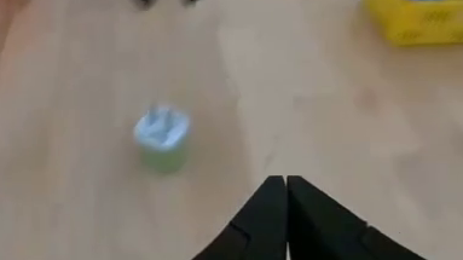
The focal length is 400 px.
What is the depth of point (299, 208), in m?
0.085
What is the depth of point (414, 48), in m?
0.386
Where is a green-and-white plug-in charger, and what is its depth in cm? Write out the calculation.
Pixel: (162, 128)
Edges: (161, 105), (161, 172)
Size in the image = 172 - 105 = 67 px
Real size ≈ 4.6 cm
Depth = focal length * real size / size in the image = 400 * 4.6 / 67 = 27.5 cm
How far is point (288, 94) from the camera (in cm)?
33.2
